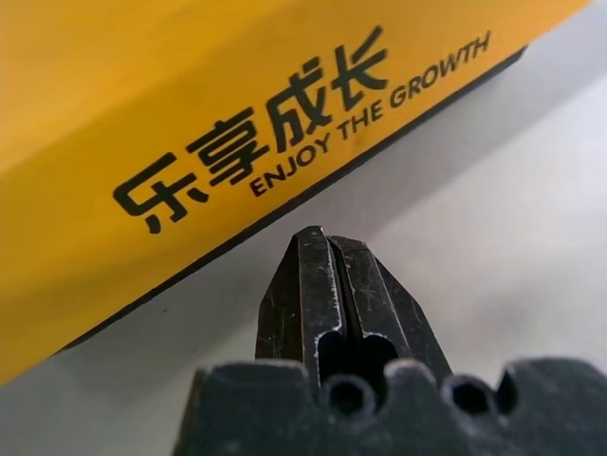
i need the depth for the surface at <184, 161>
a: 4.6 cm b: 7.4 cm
b

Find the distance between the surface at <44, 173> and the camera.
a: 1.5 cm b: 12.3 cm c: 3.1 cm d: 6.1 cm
d

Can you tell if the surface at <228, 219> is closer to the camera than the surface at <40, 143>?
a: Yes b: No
b

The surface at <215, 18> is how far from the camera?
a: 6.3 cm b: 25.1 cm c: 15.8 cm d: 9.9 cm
a

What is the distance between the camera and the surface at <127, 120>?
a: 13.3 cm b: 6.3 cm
b

